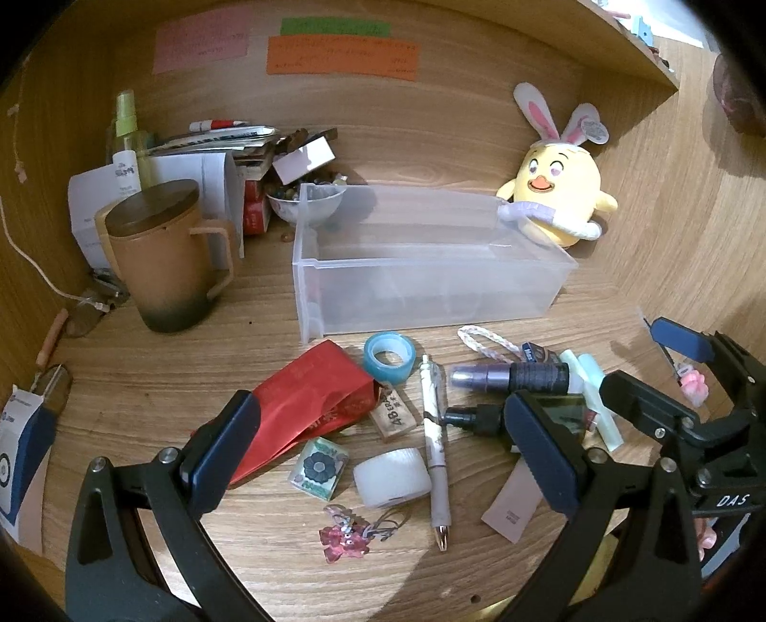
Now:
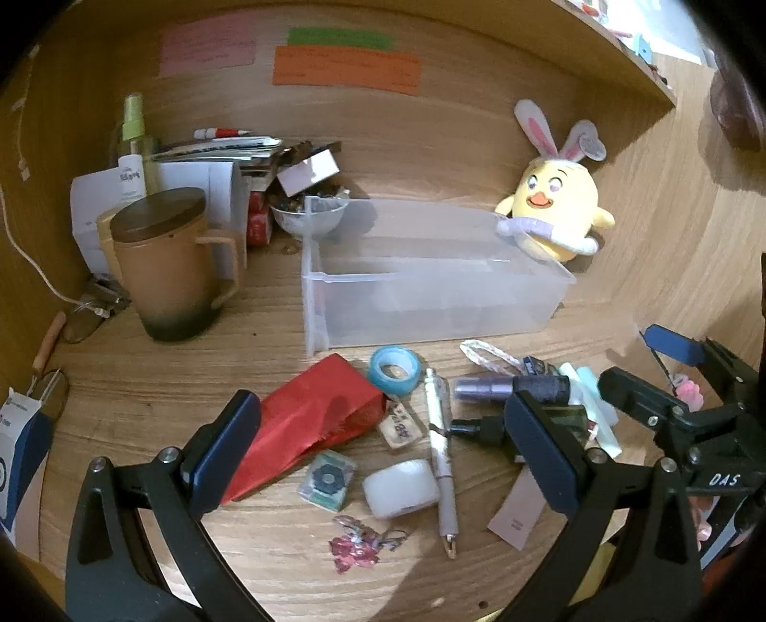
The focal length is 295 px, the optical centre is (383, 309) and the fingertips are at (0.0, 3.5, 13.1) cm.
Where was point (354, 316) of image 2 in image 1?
[350, 303]
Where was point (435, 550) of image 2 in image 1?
[427, 541]
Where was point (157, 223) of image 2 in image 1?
[151, 216]
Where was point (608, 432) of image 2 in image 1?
[609, 421]
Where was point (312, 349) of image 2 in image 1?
[307, 337]
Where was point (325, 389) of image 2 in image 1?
[317, 377]
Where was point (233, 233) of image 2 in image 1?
[226, 223]
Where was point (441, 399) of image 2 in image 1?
[437, 387]
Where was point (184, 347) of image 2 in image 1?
[182, 338]
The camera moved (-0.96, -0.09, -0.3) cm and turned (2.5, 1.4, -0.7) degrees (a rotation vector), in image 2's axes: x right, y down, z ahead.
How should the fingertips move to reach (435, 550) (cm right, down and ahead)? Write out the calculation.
Same point in image 1: (427, 541)
Lens distortion: too large to triangulate
Depth ≈ 12.6 cm
Right of the camera ≈ 3.0 cm
Down from the camera ≈ 14.0 cm
Offset = (right, down, depth) - fingertips = (3.0, 14.0, 12.6) - (0.0, 3.5, 13.1) = (3.0, 10.5, -0.5) cm
Between the fingers? no
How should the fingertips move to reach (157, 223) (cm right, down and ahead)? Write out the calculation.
Same point in image 1: (151, 216)
Lens distortion: too large to triangulate
Depth ≈ 15.2 cm
Right of the camera ≈ -15.5 cm
Down from the camera ≈ -5.9 cm
Offset = (right, down, depth) - fingertips = (-15.5, -5.9, 15.2) - (0.0, 3.5, 13.1) = (-15.5, -9.4, 2.1) cm
Between the fingers? no
